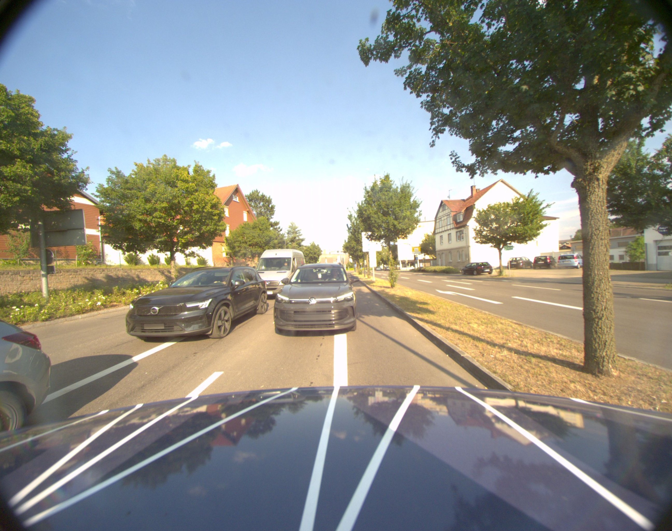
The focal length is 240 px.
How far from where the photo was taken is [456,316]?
261 inches

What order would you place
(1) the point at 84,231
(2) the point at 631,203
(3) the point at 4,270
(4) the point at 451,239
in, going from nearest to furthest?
1. (1) the point at 84,231
2. (2) the point at 631,203
3. (3) the point at 4,270
4. (4) the point at 451,239

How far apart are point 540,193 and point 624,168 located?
23.5 metres

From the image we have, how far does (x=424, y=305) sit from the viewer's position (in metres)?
8.51

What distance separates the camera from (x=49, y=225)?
9.34m

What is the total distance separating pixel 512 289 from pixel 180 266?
30.0 m

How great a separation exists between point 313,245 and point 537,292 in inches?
1676

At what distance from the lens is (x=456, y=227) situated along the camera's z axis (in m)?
35.3

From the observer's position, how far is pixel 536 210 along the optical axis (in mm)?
19402

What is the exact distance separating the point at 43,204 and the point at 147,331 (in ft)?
27.7

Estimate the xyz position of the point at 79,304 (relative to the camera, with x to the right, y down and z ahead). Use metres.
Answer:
(-10.72, 1.52, 9.81)

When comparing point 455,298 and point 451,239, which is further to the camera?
point 451,239

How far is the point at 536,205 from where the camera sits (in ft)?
63.9

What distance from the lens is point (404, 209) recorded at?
11.5 metres

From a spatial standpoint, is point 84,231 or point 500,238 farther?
point 500,238

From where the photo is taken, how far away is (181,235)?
1711cm

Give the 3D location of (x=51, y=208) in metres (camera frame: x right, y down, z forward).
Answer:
(-10.27, -2.15, 8.49)

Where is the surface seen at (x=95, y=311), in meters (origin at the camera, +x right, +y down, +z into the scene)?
(-9.35, 1.68, 9.10)

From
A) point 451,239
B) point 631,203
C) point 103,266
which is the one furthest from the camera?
point 451,239

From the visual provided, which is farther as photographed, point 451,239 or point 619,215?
point 451,239

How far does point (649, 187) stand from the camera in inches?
462

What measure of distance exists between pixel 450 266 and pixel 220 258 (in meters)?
32.6

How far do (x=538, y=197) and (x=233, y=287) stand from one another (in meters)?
25.0
